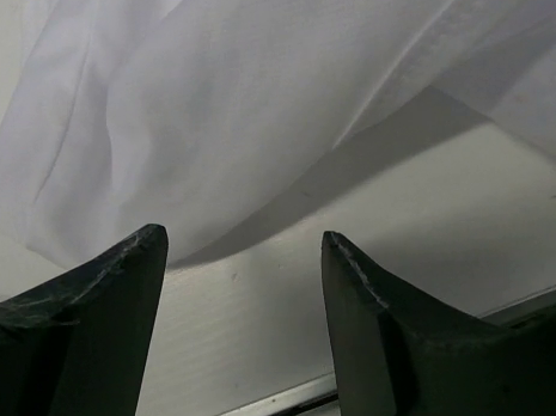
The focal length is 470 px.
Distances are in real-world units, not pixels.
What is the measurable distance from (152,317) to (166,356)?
0.090m

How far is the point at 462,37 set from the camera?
0.136 meters

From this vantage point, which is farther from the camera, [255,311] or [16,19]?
[16,19]

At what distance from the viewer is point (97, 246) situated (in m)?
0.228

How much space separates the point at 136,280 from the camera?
12.1cm

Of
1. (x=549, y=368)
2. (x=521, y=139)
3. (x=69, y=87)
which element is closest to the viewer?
(x=549, y=368)

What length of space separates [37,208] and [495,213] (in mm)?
218

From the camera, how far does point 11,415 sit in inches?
2.47

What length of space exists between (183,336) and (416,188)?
4.96 inches

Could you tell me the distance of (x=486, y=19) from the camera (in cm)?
13.1

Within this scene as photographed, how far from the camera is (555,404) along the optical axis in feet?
0.128

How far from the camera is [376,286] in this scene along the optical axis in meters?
0.098

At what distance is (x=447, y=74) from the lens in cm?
20.9

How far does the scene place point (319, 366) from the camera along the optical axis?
210 millimetres

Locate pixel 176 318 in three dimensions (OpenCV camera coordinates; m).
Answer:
(-0.048, 0.052, 0.221)

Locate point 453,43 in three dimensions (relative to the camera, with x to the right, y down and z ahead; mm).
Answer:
(52, -48, 137)

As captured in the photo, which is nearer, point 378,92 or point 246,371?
point 378,92

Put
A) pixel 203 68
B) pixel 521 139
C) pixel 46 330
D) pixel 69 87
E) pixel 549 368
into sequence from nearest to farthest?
pixel 549 368, pixel 46 330, pixel 203 68, pixel 521 139, pixel 69 87

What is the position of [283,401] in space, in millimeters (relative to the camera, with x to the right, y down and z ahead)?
(2, 85, 211)

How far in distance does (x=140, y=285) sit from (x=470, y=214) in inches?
5.70

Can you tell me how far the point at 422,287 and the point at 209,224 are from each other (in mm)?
96

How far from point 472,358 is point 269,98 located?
0.387 feet
